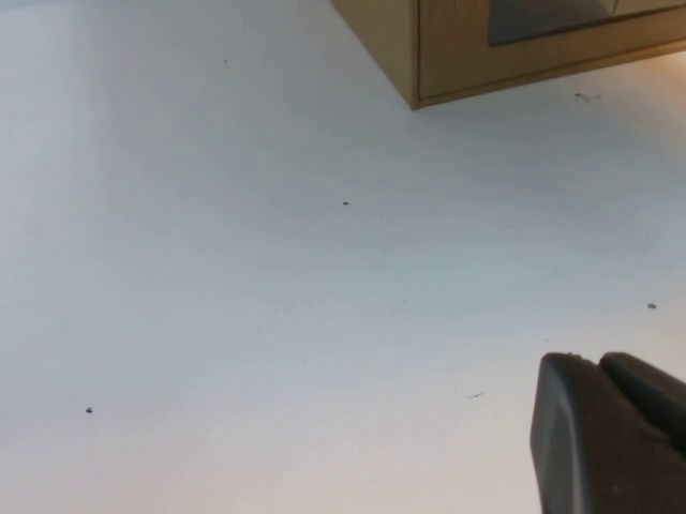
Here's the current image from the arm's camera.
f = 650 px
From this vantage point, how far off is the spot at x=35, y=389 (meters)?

About 0.251 m.

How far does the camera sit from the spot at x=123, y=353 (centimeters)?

Close to 26.0 cm.

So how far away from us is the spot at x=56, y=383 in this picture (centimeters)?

25.2 cm or so.

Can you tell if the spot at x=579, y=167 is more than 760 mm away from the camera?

No

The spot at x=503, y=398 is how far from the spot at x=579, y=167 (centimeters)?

Roughly 14.5 cm in a straight line.

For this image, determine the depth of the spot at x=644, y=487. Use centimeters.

7.4 cm.

